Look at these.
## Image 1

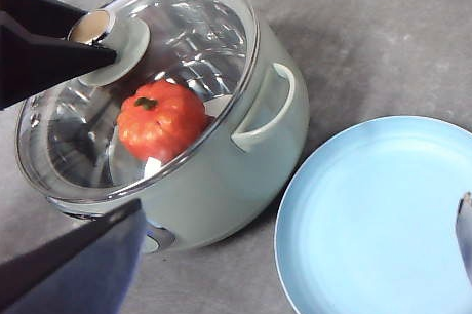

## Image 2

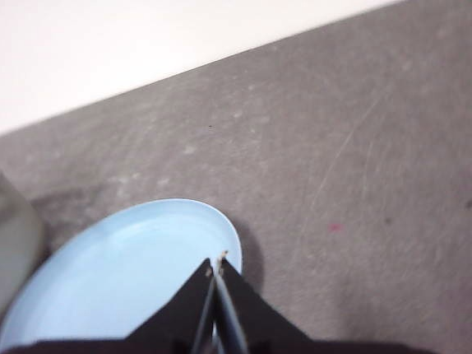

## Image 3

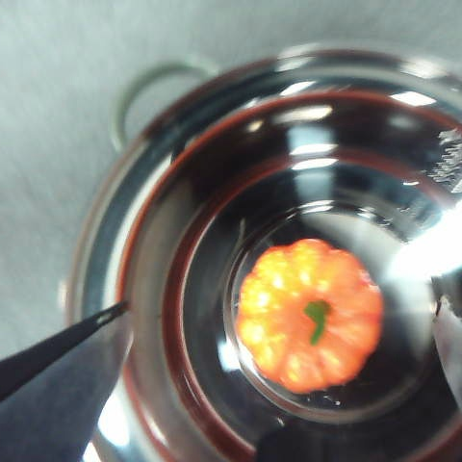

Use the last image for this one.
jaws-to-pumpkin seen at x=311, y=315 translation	0 inches to the right, 1 inch down and 2 inches forward
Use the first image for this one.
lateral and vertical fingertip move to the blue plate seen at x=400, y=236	3 inches to the right and 6 inches down
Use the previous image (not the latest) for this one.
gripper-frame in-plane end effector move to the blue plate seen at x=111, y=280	4 inches to the left and 4 inches down
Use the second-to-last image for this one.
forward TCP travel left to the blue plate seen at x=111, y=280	6 inches
